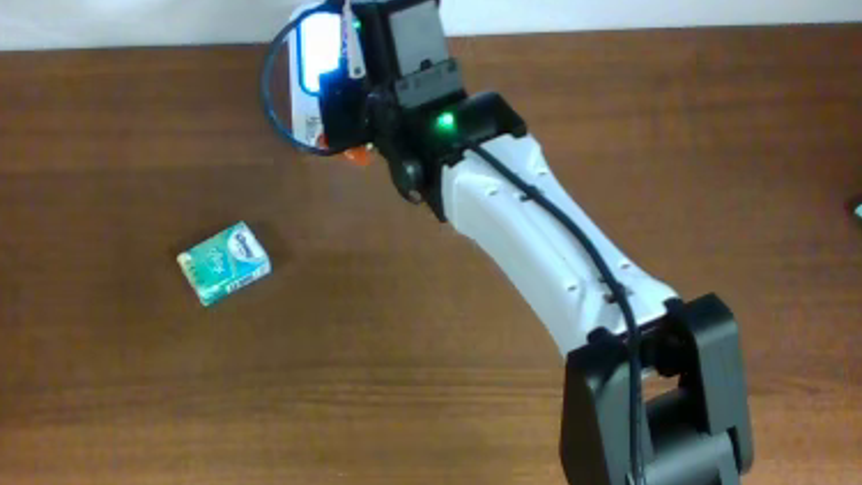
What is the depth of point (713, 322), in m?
0.557
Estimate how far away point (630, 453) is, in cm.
56.7
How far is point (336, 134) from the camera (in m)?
0.855
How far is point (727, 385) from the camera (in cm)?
57.0
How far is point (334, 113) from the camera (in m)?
0.847
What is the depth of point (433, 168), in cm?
69.0
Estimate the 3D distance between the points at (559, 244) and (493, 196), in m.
0.060
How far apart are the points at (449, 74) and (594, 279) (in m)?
0.217
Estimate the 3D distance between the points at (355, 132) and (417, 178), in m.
0.172
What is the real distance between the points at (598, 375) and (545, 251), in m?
0.098
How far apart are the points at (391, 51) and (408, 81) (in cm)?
2.4
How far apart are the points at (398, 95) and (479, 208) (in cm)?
11.7
